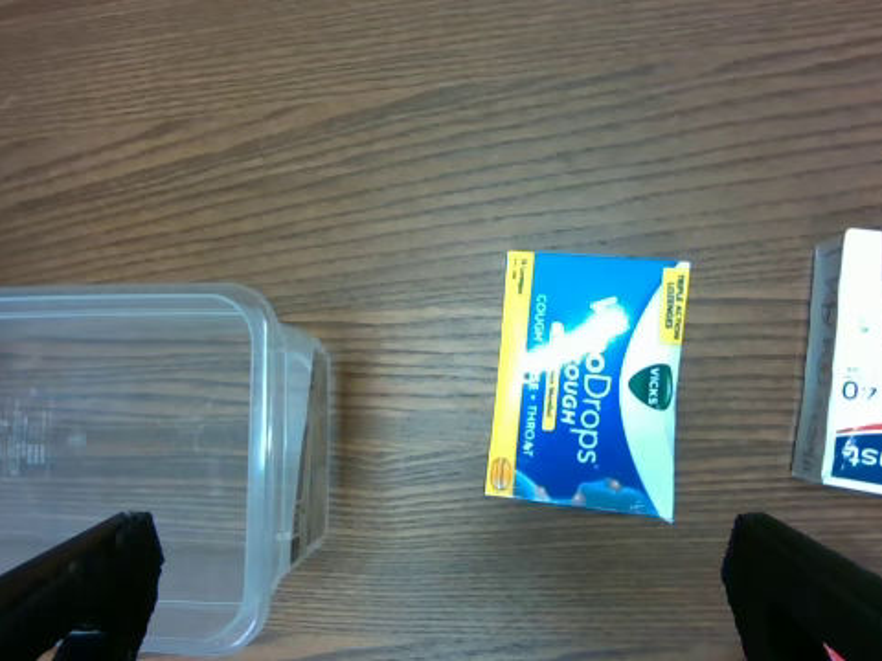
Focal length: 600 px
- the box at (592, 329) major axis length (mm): 110
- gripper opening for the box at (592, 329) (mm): 77
